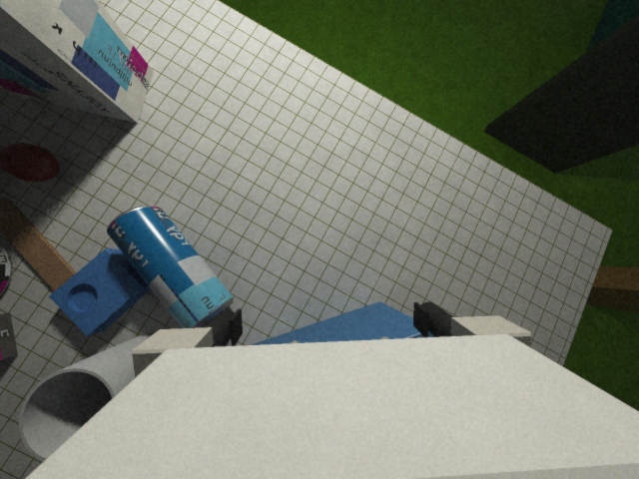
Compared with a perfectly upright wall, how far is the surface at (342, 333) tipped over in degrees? around 0°
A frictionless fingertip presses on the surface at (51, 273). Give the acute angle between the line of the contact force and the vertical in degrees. around 0°
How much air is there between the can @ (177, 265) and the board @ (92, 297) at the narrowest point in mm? around 13 mm
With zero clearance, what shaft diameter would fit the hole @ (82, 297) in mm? around 29 mm
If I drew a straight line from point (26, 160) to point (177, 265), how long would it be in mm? around 193 mm
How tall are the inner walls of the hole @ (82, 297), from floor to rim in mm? around 6 mm
